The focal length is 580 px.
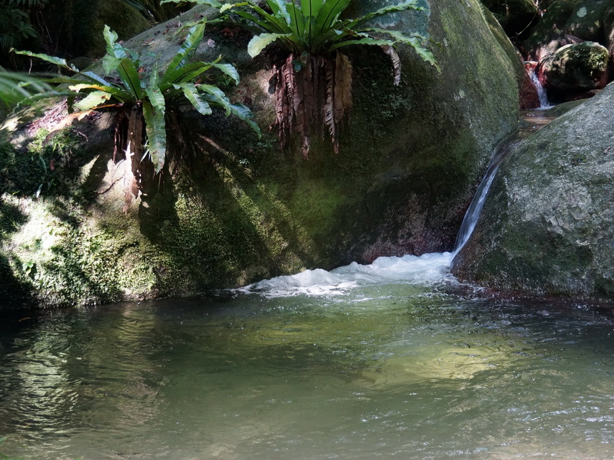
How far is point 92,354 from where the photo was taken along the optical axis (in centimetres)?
408

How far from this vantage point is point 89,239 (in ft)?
17.7

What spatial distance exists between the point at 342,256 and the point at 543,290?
2.07 metres

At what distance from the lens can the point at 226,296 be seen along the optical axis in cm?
550

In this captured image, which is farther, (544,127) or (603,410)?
(544,127)

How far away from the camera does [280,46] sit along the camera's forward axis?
5.51m

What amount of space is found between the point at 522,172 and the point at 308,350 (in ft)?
9.70

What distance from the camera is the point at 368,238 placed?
244 inches

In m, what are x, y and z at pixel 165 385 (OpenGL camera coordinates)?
(-0.83, -0.92, -3.48)

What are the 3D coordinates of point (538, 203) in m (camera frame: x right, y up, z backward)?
(2.09, 0.24, -5.17)

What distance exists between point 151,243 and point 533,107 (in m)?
8.52

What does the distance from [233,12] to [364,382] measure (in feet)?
12.3

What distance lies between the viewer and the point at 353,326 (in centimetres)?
435

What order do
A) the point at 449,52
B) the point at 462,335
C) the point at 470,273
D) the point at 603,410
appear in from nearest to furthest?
the point at 603,410 < the point at 462,335 < the point at 470,273 < the point at 449,52

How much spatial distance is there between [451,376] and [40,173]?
4038mm

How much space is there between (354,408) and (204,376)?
3.35 feet

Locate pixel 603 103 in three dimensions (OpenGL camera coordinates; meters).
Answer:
(2.94, 1.26, -5.66)

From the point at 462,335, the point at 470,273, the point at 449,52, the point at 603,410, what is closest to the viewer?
the point at 603,410

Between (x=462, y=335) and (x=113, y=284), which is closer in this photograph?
(x=462, y=335)

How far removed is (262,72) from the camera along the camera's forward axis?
18.5 feet

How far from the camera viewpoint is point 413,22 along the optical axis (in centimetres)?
604

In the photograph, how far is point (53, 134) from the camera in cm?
544
